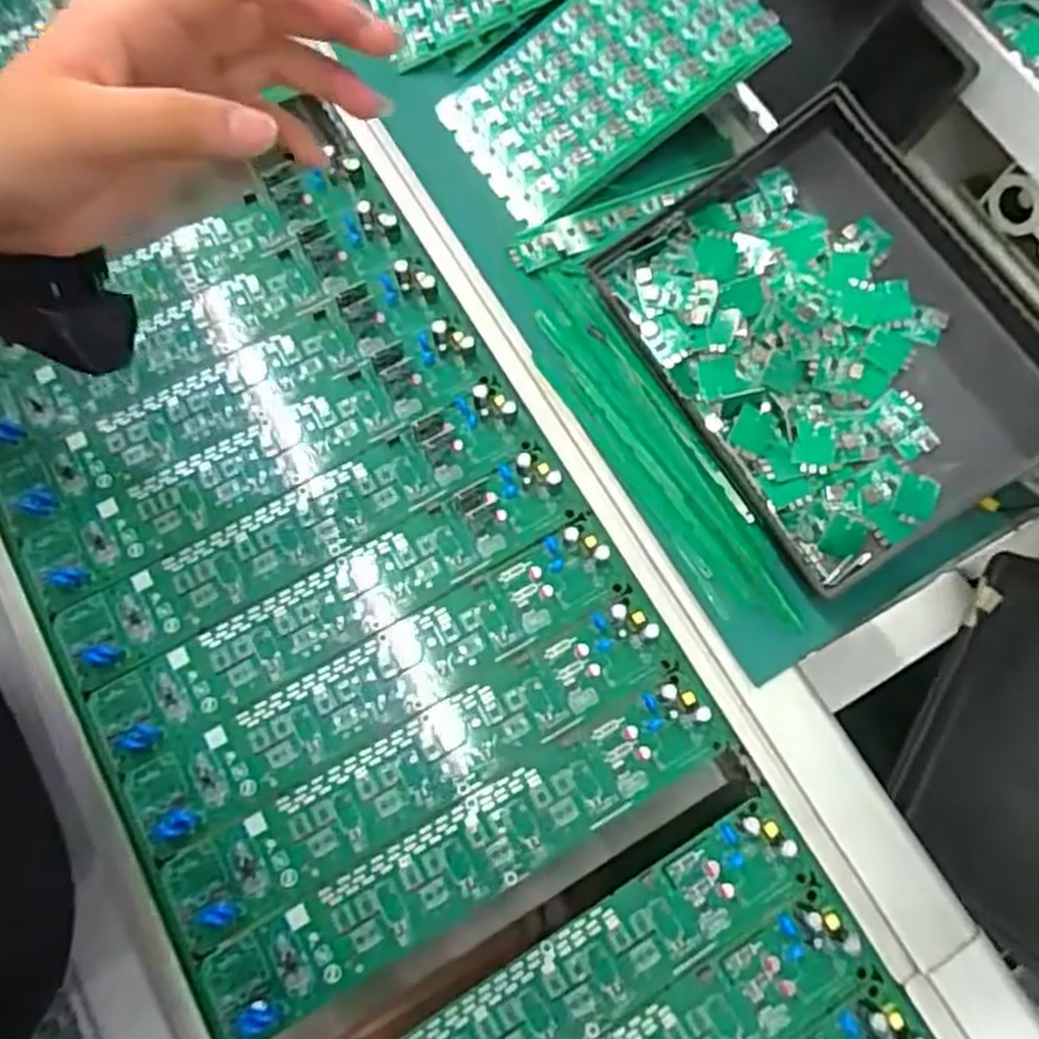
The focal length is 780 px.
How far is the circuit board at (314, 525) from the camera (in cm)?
43.8
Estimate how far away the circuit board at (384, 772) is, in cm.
40.3
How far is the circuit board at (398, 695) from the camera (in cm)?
41.4
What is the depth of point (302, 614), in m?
0.42
